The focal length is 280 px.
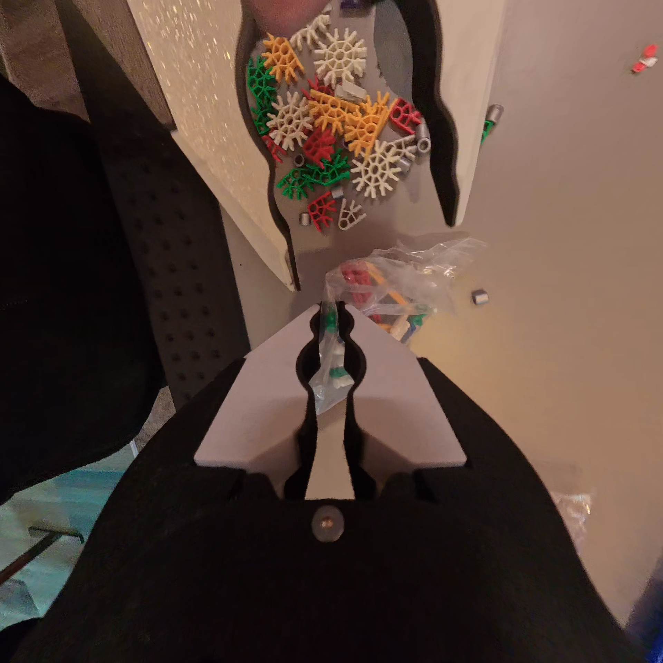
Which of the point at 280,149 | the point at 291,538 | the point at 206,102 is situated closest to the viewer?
the point at 291,538

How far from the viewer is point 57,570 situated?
233.1cm

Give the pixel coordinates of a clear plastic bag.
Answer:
(398,286)

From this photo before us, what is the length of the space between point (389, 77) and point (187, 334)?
9.94 inches

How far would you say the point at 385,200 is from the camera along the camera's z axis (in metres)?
0.224

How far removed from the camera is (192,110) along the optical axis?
7.3 cm

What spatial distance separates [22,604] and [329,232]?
4.554m

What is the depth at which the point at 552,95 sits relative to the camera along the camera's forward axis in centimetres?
18.5

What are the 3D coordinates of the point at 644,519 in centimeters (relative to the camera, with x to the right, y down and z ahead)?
(26.2, 15.7, 23.3)

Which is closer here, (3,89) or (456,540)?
(456,540)

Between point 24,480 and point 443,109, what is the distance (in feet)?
1.153

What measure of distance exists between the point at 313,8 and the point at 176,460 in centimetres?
13.8

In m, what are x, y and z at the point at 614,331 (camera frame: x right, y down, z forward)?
(0.211, 0.000, 0.208)

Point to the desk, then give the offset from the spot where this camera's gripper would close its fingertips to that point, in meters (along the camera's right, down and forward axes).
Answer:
(556, 251), offset (0.165, -0.044, 0.053)

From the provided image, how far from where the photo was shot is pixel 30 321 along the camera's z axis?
0.185 m

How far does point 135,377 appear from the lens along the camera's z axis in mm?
275

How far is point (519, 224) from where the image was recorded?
0.677ft

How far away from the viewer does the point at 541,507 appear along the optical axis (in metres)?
0.056

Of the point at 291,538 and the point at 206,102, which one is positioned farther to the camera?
the point at 206,102
